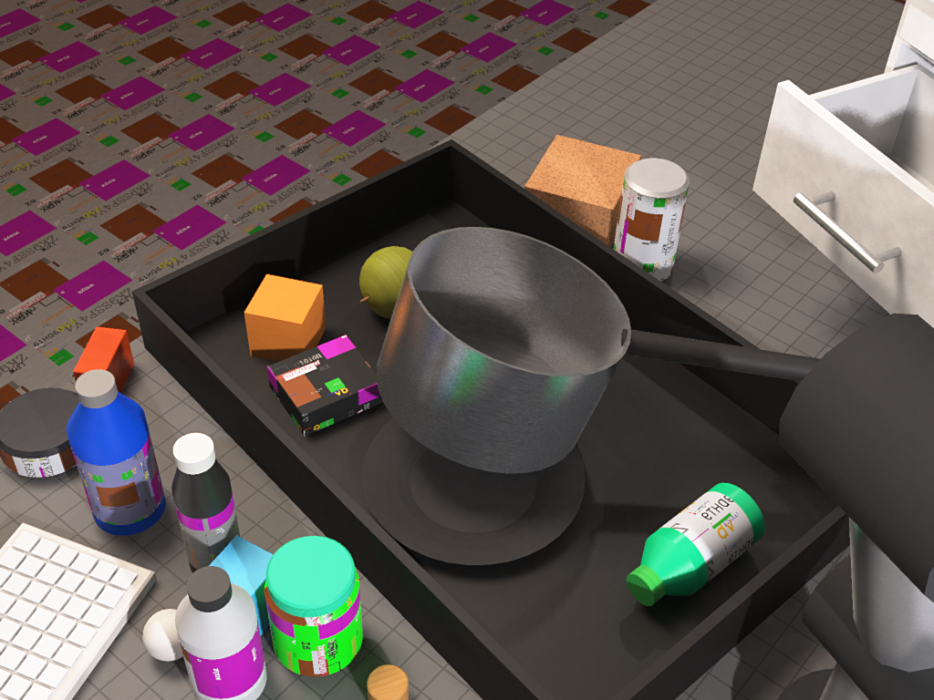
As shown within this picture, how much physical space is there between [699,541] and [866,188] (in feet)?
1.090

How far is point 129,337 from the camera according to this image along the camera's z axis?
6.707 feet

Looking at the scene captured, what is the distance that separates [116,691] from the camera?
2.977ft

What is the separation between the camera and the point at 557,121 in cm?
148.1

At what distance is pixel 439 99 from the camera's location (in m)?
2.604

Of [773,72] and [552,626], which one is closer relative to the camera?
[552,626]

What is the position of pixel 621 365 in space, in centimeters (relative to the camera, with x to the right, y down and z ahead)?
(15.3, 1.6, 117.0)

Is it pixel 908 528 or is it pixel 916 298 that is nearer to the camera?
pixel 908 528

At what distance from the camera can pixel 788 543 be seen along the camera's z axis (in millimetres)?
1020

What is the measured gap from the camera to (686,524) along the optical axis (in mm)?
961

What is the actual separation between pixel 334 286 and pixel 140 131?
1415 millimetres

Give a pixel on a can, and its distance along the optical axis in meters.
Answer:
[37,433], 1.046 meters

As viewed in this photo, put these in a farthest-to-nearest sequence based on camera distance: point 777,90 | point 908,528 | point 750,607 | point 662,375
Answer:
point 662,375
point 777,90
point 750,607
point 908,528

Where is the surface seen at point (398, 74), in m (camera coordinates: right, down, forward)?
(-0.155, -0.623, 2.675)

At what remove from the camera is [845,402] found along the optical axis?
1.828 ft

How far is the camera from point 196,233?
2251 millimetres

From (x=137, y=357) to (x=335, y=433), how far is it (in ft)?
0.737

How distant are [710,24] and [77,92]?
151.4 centimetres
